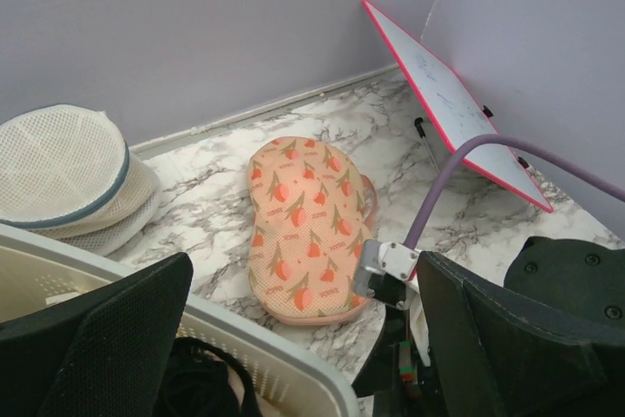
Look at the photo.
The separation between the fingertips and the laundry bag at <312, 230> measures 36.5 cm.
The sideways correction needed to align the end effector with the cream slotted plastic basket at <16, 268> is 23.3 cm left.
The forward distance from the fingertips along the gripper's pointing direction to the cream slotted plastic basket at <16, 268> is 7.5 cm.
